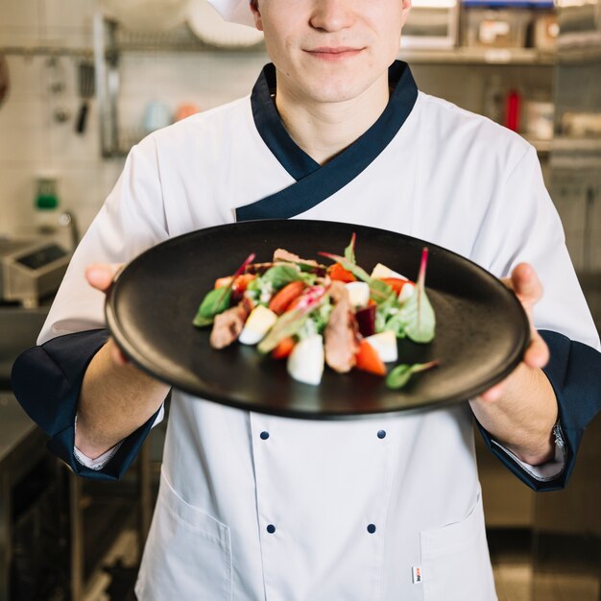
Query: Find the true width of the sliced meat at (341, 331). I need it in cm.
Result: ~2.3 centimeters
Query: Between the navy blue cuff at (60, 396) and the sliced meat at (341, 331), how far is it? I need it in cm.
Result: ~30.3 centimeters
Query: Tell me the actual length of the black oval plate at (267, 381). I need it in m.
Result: ~0.306 meters
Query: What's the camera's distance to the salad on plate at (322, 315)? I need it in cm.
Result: ~100.6 centimeters
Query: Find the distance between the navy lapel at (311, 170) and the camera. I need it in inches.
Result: ~47.9 inches
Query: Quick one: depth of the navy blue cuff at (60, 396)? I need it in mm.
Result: ~1150 millimeters
